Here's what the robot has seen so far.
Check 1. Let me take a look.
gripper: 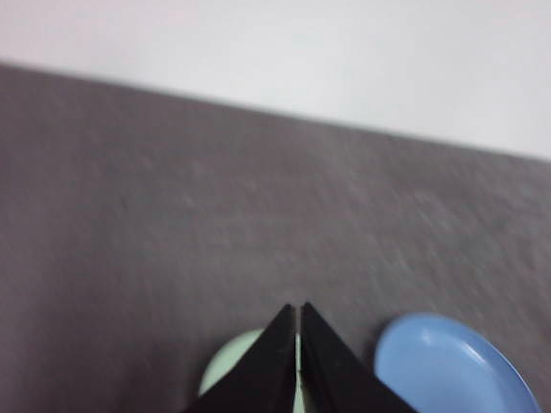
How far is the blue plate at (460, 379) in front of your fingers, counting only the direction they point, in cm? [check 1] 29.4 centimeters.
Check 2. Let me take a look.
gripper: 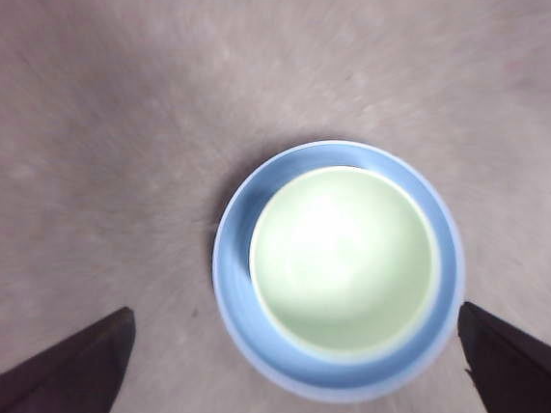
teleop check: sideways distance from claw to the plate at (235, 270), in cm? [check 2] Estimate: 5.0 centimeters left.
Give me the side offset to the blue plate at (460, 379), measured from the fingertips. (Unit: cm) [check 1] 18.1 centimeters right.
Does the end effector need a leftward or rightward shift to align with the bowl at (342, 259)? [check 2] Right, no doubt.
